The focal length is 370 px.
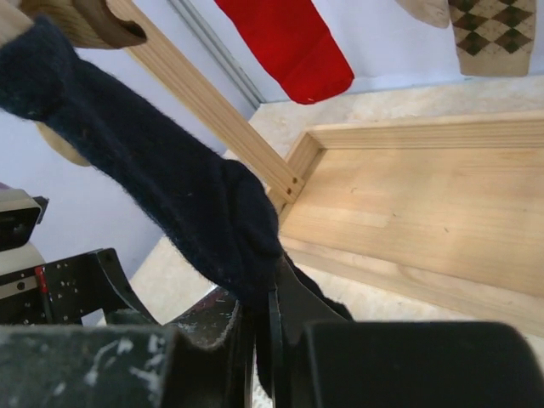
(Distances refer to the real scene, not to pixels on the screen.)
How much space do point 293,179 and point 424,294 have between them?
12.01 inches

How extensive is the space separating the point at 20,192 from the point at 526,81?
1.991 ft

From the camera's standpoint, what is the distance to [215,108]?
0.507 meters

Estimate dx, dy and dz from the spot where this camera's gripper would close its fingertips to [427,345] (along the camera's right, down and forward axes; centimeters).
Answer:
(1.7, -0.9, -11.6)

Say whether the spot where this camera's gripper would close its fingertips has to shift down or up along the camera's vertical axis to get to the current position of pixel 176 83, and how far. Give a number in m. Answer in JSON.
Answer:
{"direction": "up", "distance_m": 0.174}

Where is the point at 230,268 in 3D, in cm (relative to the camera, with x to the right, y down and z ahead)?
(-1.1, 1.7, 9.6)

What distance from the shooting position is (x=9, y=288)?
256mm

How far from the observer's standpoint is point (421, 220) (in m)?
0.460

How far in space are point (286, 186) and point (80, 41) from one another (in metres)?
0.392

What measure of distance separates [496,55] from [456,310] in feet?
0.908

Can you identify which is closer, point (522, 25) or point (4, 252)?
point (4, 252)

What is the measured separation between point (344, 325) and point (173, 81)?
1.570ft

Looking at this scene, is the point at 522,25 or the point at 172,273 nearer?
the point at 522,25

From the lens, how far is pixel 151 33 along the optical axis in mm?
436

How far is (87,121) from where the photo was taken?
77mm

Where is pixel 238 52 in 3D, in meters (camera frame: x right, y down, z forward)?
(-0.081, -0.364, 0.882)

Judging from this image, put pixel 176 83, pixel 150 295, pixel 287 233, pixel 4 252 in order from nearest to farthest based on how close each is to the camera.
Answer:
pixel 4 252
pixel 176 83
pixel 287 233
pixel 150 295

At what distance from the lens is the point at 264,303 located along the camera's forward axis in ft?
0.322

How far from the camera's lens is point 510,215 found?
0.398 m

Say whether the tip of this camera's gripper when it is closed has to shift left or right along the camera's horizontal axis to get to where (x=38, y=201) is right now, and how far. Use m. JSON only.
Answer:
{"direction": "left", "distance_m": 0.171}

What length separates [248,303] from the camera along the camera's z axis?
9.4cm

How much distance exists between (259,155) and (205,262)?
484mm

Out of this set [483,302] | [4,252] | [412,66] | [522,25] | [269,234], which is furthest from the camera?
[412,66]

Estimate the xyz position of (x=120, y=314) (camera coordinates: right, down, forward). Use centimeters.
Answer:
(-12.2, 8.9, 29.3)

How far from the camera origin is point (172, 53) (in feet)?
1.499

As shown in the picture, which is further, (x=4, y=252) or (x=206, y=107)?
(x=206, y=107)

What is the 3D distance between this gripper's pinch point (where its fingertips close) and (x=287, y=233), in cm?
44.4
